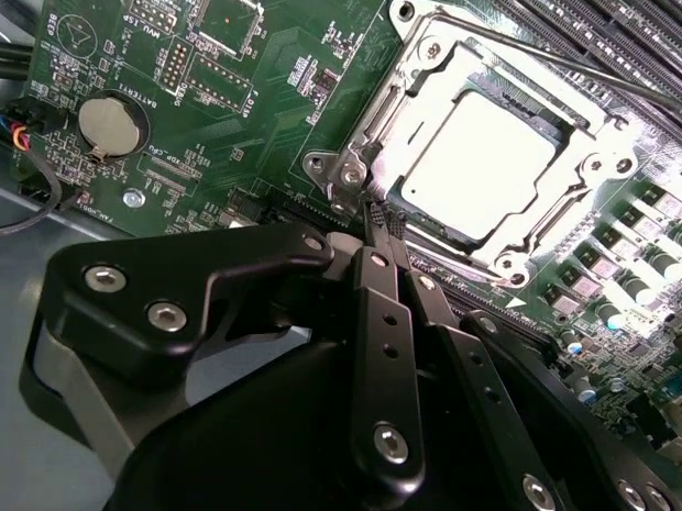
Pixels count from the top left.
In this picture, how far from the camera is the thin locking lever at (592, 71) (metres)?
The thin locking lever at (592, 71) sits about 0.136 metres away.

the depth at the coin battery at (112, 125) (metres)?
The coin battery at (112, 125) sits about 0.143 metres away.

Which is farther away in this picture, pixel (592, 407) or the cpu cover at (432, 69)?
My answer is pixel (592, 407).

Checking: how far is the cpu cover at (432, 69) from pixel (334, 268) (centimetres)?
Estimated: 6.9 centimetres.

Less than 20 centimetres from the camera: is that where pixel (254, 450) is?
yes

